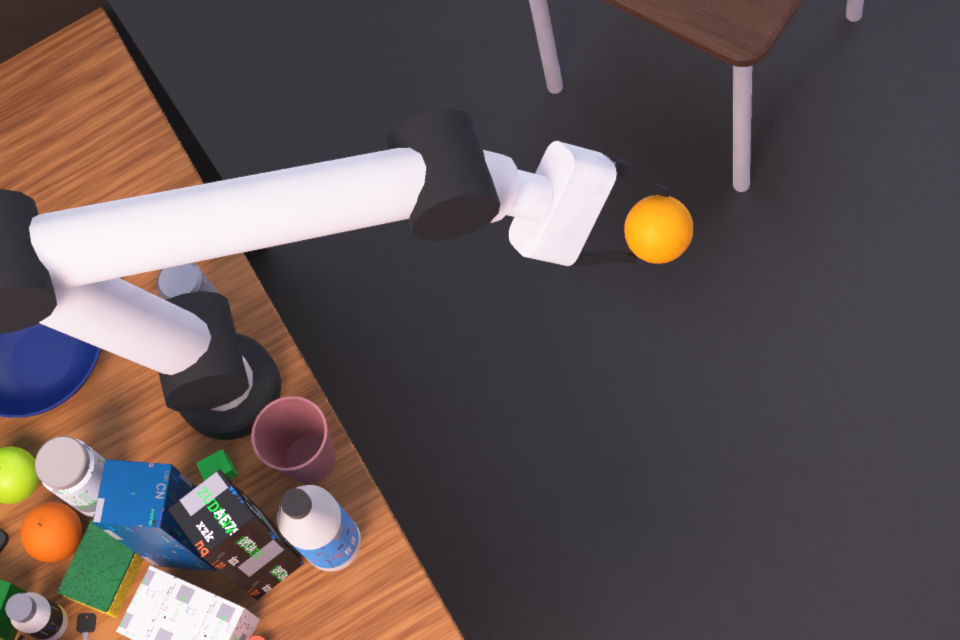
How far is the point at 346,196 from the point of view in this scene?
1.665 metres

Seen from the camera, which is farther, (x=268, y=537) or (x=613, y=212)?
(x=613, y=212)

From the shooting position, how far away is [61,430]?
2.008 m

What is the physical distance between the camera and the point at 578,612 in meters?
2.673

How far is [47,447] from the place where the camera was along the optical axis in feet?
6.111

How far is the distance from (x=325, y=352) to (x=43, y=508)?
3.330 ft

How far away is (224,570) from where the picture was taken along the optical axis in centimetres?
176.8

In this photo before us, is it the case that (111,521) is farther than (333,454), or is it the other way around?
(333,454)

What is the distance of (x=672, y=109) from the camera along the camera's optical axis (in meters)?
2.963

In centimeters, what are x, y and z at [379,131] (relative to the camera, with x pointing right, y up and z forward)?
(-17.9, 33.6, 302.8)

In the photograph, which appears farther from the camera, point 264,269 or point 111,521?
point 264,269

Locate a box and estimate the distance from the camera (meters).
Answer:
[146,512], 1.738 meters

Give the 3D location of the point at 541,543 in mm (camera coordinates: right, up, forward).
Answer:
(98, -358, 2720)

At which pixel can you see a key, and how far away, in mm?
(86,624), 1915 mm

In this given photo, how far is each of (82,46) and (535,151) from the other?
98.8cm

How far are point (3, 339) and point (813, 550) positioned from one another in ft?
4.256

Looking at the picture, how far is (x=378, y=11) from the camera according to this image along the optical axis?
122.71 inches

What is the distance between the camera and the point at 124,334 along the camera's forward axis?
5.589 ft

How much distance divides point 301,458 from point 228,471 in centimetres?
8.4
